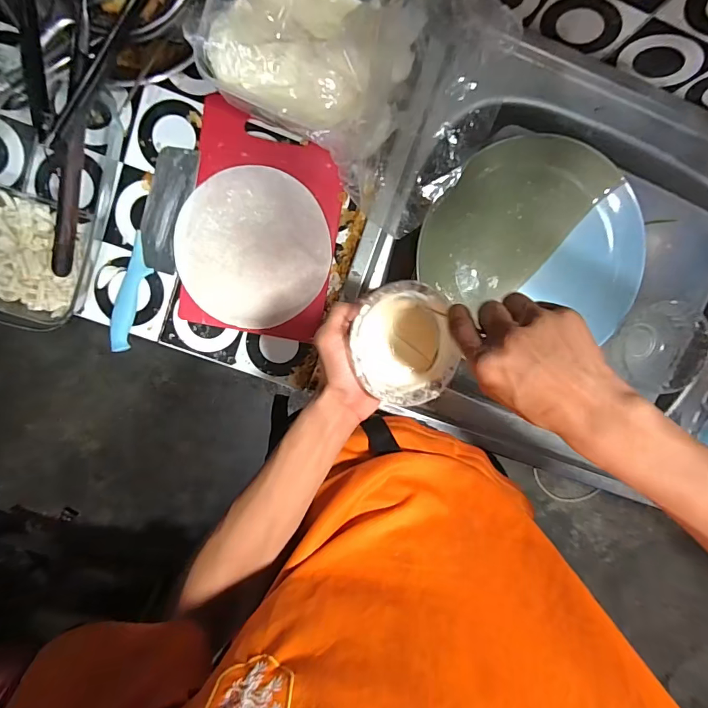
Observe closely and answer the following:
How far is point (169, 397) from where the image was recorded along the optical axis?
135.6 centimetres

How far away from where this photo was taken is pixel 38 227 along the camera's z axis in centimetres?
50.4

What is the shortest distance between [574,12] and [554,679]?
0.625 metres

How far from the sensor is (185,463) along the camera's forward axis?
1.342m

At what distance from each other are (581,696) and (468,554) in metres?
0.120

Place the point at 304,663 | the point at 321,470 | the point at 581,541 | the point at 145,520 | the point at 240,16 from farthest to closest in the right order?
1. the point at 581,541
2. the point at 145,520
3. the point at 240,16
4. the point at 321,470
5. the point at 304,663

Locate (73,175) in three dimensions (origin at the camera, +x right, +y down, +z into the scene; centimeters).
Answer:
(-30.9, -19.7, 46.0)

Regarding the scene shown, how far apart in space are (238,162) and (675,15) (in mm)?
486

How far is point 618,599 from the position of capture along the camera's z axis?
163.8 centimetres

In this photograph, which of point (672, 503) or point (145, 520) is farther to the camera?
point (145, 520)

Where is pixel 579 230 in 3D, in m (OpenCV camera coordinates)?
(0.268, -0.147, 0.497)

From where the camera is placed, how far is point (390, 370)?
38.9 centimetres

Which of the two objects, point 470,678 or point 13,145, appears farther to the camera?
point 13,145

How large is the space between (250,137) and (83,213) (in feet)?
0.722

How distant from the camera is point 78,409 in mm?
1344

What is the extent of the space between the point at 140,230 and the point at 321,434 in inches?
14.32

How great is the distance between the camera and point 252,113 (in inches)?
19.83

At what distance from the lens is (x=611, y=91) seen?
1.700ft

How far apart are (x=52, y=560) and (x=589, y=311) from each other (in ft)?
5.244

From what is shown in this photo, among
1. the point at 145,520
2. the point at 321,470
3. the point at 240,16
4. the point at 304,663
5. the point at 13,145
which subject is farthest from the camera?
the point at 145,520

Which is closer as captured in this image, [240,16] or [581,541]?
[240,16]

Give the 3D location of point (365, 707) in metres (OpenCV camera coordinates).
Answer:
(0.006, 0.190, 0.224)

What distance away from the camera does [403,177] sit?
1.712 ft
